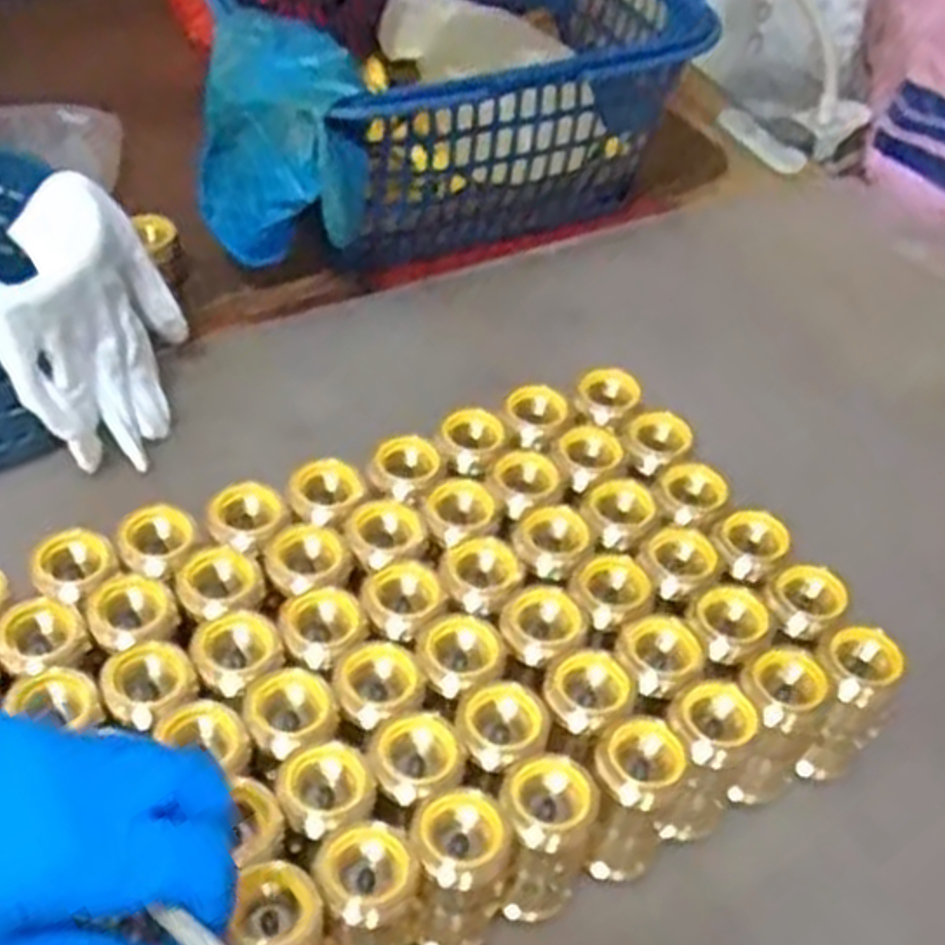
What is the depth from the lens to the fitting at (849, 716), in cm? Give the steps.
Edge pixels: (861, 624), (831, 779)
True size across the view ≈ 5.9 cm
Apparent size = √((861 − 831)² + (779 − 624)²) = 158 px
Focal length ≈ 1190 px
Depth = focal length × true size ÷ apparent size = 1190 × 5.9 ÷ 158 = 44.4 cm
